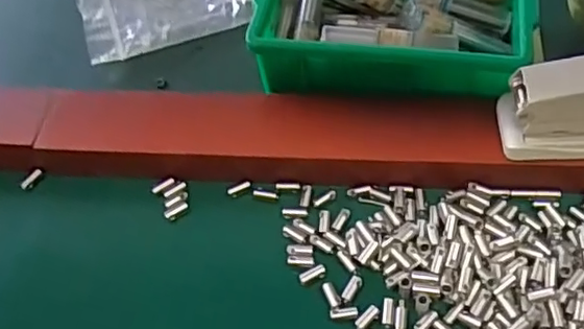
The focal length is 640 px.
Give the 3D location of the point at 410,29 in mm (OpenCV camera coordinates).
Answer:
(61, -70, 327)

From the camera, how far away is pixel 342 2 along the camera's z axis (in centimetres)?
36.5

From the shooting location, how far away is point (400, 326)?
0.930 ft

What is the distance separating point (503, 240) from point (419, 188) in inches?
2.00

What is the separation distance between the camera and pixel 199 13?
0.414m

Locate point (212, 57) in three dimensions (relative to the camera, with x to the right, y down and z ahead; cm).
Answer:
(-4.9, -6.6, 39.7)

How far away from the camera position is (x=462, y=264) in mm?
286

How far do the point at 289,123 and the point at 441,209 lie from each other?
0.093 m

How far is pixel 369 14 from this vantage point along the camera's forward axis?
35.7 cm

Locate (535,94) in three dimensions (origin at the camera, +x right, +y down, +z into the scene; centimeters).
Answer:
(10.8, -3.1, 27.7)

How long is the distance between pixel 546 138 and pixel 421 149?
0.201 feet

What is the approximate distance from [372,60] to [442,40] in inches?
1.47

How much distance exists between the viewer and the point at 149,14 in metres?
0.414

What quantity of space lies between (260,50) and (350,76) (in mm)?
49

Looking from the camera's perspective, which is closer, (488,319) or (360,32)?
(488,319)

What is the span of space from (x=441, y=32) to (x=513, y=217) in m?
0.100

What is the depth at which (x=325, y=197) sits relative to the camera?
326 mm

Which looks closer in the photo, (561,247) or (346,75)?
(561,247)

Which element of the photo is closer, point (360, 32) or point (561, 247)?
point (561, 247)

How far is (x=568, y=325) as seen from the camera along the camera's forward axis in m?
0.264

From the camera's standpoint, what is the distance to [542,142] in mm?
296
